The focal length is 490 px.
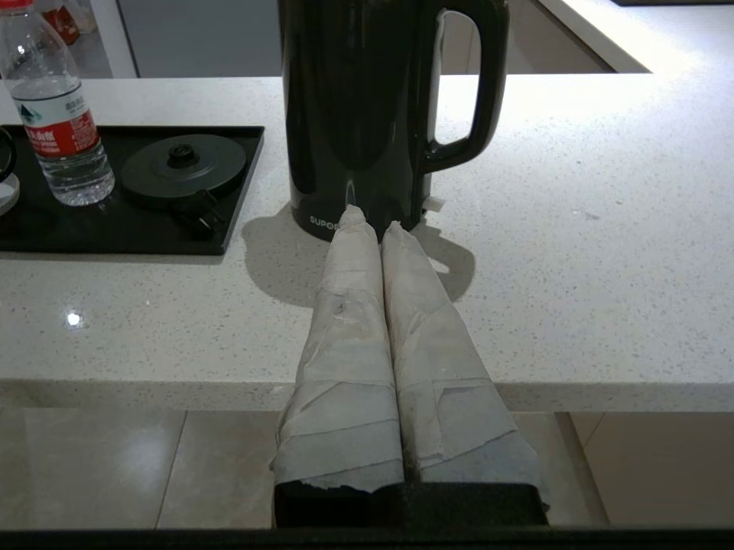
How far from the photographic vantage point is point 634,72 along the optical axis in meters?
0.847

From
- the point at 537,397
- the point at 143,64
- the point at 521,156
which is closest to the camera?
the point at 537,397

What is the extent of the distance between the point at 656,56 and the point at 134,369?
3.133ft

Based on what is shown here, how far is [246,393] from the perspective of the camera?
351 mm

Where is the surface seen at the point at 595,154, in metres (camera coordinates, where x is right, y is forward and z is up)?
(0.273, 0.598, 0.144)

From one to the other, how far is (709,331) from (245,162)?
1.527ft

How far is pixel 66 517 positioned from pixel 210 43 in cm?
158.0

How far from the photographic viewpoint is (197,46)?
5.796 ft

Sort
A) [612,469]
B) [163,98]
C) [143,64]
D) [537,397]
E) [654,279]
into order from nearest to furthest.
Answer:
[537,397] < [654,279] < [163,98] < [612,469] < [143,64]

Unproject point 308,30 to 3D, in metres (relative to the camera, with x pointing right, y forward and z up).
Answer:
(-0.043, 0.352, 0.178)

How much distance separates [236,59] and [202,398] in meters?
1.756

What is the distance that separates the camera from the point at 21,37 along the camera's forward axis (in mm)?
402

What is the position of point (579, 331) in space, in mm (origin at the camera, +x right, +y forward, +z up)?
(167, 393, -44)

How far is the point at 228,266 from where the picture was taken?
1.442 feet

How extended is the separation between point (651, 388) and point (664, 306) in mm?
86

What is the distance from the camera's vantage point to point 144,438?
1.194 m

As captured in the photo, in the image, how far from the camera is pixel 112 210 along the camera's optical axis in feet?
1.627

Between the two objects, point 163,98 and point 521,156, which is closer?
point 521,156

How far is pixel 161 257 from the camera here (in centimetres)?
44.7

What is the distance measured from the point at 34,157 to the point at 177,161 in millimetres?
204

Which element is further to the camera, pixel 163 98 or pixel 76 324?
pixel 163 98

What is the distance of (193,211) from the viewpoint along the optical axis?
1.512 ft

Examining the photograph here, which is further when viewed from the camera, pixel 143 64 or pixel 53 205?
pixel 143 64
